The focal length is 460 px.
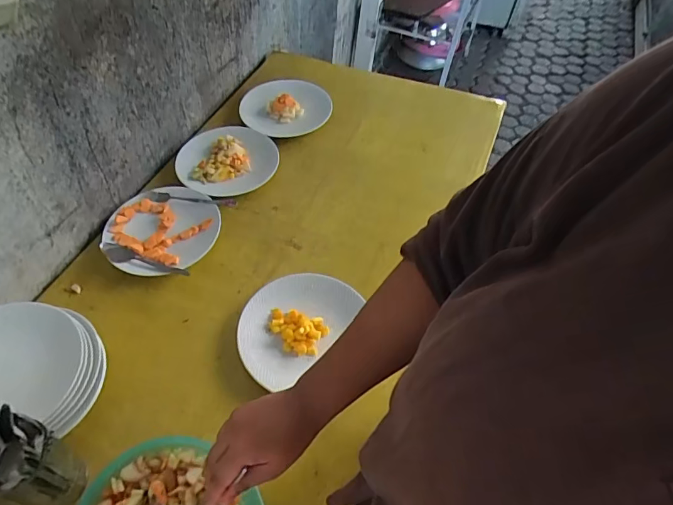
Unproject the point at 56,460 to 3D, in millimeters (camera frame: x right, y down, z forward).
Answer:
(-328, 244, 508)

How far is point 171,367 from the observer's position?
26.09 inches

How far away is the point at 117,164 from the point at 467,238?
2.177 ft

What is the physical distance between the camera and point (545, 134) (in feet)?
0.996

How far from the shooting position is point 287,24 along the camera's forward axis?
1197mm

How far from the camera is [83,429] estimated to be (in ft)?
1.918

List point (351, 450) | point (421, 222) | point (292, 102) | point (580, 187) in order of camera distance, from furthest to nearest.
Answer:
1. point (292, 102)
2. point (421, 222)
3. point (351, 450)
4. point (580, 187)

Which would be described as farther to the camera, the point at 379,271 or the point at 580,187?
the point at 379,271

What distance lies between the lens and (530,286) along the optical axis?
9.44 inches

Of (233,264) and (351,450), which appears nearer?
(351,450)

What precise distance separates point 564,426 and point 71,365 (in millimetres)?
628

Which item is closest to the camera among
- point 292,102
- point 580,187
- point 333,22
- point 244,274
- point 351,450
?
point 580,187

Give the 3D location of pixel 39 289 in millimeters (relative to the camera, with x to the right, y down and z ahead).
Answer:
(-487, 60, 708)

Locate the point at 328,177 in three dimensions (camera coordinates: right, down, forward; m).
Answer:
(-0.017, -0.149, 0.912)

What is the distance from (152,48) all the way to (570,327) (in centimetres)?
79.1

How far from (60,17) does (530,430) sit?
706mm

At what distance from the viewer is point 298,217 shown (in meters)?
0.831

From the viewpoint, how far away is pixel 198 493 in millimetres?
502

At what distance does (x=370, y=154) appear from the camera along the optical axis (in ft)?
3.145

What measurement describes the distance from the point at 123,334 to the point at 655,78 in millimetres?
689

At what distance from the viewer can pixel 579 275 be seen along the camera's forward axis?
0.725 ft

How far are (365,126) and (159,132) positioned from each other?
42.3 centimetres

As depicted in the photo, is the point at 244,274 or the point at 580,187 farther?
the point at 244,274
